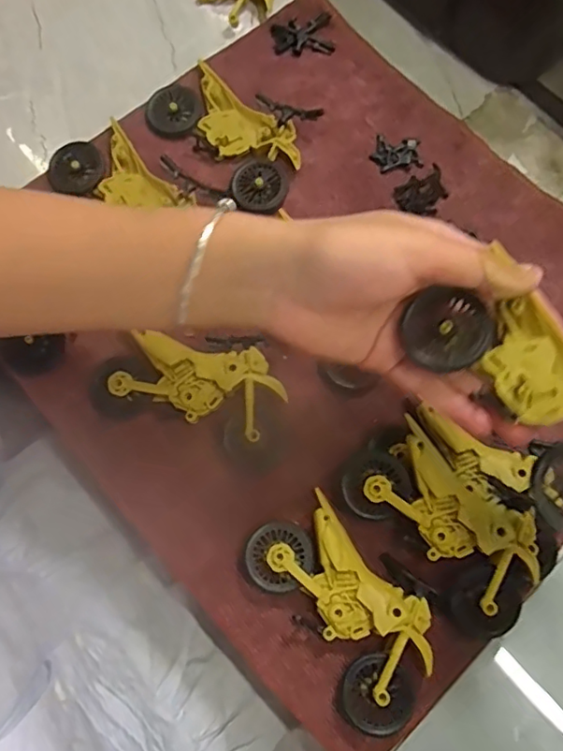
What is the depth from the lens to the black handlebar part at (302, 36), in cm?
40.8
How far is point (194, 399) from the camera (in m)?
0.31
